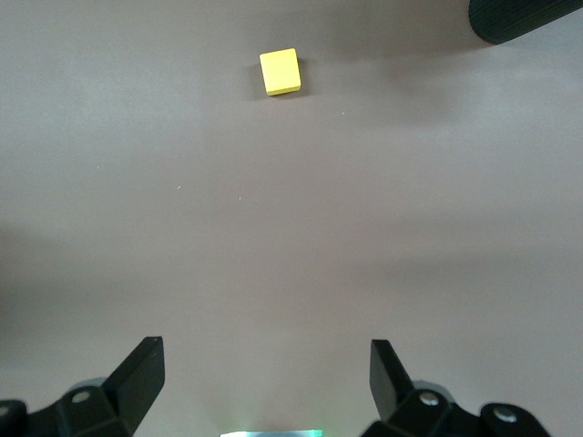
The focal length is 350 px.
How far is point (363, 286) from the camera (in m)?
0.61
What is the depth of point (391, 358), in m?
0.13
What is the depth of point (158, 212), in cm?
57.4
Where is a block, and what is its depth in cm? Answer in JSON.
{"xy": [281, 73], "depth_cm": 48.3}
